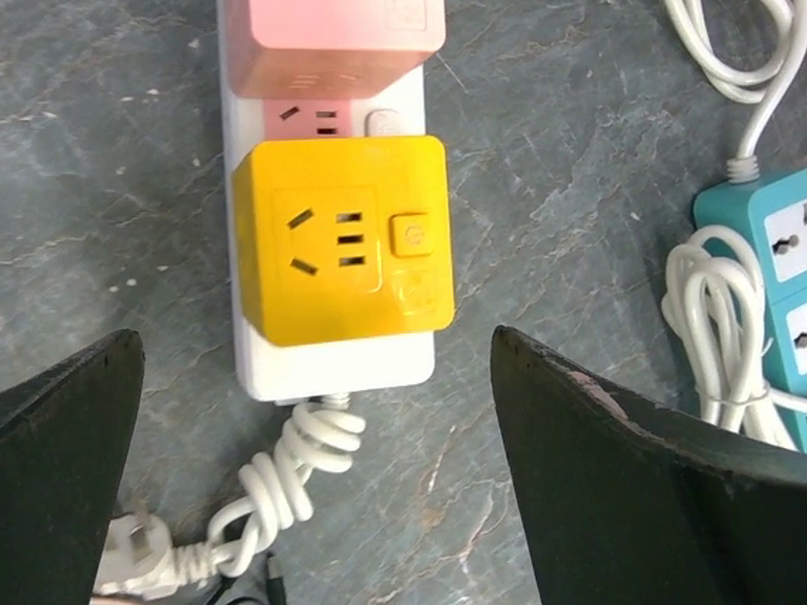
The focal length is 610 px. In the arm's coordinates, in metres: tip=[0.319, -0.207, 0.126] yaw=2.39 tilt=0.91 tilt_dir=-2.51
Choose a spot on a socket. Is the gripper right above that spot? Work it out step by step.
Socket: at (335, 365)
Where the gripper would land: (294, 334)
Offset right in the picture: about 0.028 m
Offset up in the picture: about -0.019 m
Picture right, in the arm's axes = (cos(yaw), sin(yaw)) = (cos(2.39), sin(2.39)) = (-0.731, 0.683)
Picture up, in the arm's axes = (-sin(yaw), cos(yaw)) = (-0.683, -0.731)
Move = offset right * picture right + offset up * picture up = 0.028 * (-0.731, 0.683) + (-0.019) * (-0.683, -0.731) = (-0.007, 0.033) m
New position = tip + move = (0.319, -0.207) + (-0.007, 0.033) = (0.312, -0.174) m
Distance to move = sqrt((-0.007)^2 + 0.033^2) = 0.034 m
Lined up (within 0.02 m)? 0.034 >= 0.02, so no
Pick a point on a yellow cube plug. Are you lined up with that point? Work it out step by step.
Yellow cube plug: at (339, 241)
Where the gripper would land: (294, 334)
Offset right in the picture: about 0.014 m
Offset up in the picture: about 0.026 m
Picture right, in the arm's axes = (cos(yaw), sin(yaw)) = (cos(2.39), sin(2.39)) = (-0.731, 0.683)
Picture up, in the arm's axes = (-sin(yaw), cos(yaw)) = (-0.683, -0.731)
Move = offset right * picture right + offset up * picture up = 0.014 * (-0.731, 0.683) + 0.026 * (-0.683, -0.731) = (-0.028, -0.009) m
New position = tip + move = (0.319, -0.207) + (-0.028, -0.009) = (0.291, -0.216) m
Distance to move = sqrt((-0.028)^2 + (-0.009)^2) = 0.029 m
Lined up (within 0.02 m)? 0.029 >= 0.02, so no
